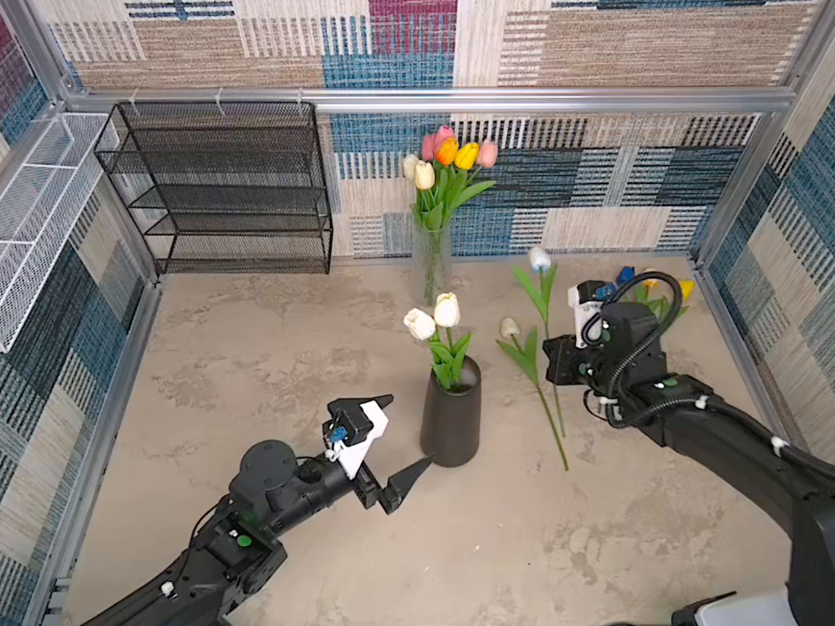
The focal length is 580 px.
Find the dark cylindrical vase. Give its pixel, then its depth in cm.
(452, 419), 88.4 cm
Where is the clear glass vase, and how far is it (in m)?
(435, 247), 1.067 m
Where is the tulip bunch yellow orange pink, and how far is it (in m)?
(453, 185), 0.990 m
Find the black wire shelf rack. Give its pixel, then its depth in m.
(212, 188), 1.124 m
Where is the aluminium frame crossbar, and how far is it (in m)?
(296, 100), 0.939 m
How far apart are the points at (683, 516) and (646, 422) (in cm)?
33.7
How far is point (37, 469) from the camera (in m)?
0.875
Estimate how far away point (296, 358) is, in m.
1.074
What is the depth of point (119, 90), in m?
0.948
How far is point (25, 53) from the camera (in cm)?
87.6
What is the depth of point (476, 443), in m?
0.958
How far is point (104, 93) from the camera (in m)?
0.949
